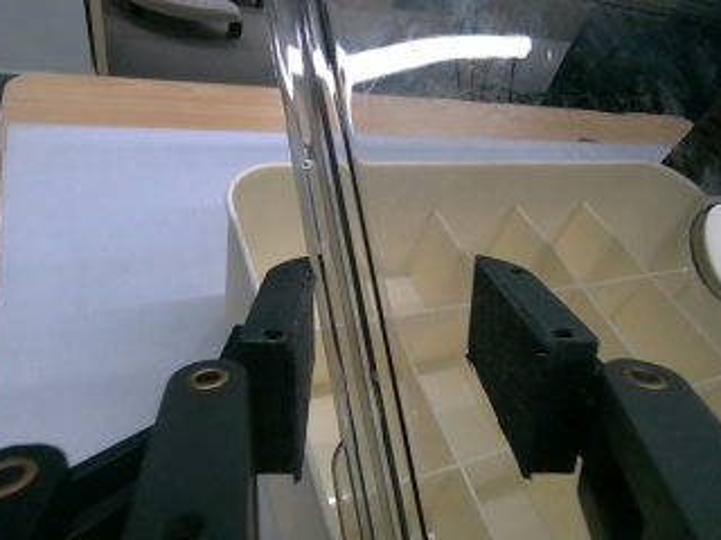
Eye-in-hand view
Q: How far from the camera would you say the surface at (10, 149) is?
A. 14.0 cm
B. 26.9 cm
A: B
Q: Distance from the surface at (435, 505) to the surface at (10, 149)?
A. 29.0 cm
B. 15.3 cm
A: A
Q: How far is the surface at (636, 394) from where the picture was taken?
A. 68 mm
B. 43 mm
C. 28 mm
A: A
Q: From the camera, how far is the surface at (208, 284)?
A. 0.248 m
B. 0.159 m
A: A
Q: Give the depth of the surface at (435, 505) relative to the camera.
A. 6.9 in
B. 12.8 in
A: A
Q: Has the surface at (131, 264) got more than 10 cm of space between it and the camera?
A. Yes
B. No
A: A
